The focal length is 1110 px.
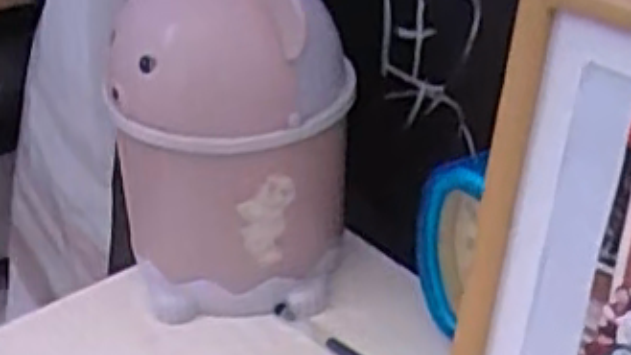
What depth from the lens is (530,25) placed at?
19.33 inches

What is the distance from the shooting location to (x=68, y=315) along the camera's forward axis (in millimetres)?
645

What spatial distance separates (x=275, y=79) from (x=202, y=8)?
67 mm

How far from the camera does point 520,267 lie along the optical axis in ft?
1.76

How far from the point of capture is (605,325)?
19.88 inches

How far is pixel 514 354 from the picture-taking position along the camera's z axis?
1.797 feet

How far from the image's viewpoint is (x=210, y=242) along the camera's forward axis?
0.62 meters

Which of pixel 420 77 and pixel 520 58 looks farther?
pixel 420 77

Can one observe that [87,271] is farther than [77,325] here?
Yes

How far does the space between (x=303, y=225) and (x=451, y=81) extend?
0.383 feet

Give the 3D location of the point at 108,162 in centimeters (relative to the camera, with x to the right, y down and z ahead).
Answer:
(-12.9, -1.0, 69.2)

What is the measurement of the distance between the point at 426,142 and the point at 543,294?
15.2 cm

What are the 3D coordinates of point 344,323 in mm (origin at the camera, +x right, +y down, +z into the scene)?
(17, 85, 648)

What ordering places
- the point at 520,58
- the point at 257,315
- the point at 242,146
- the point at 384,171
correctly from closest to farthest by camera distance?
the point at 520,58 → the point at 242,146 → the point at 257,315 → the point at 384,171

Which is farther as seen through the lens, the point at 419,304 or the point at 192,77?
the point at 419,304

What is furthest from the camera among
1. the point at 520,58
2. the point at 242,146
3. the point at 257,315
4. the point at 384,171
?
the point at 384,171

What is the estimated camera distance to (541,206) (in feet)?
1.71

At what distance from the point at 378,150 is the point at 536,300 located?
0.594 feet

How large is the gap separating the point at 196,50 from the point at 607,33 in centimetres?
22.3

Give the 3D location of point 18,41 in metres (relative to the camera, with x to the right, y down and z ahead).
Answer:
(-0.208, -0.095, 0.772)

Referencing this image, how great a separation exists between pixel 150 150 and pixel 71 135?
133 millimetres

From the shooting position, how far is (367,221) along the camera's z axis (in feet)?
2.40

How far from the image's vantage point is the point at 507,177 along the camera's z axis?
0.53 m
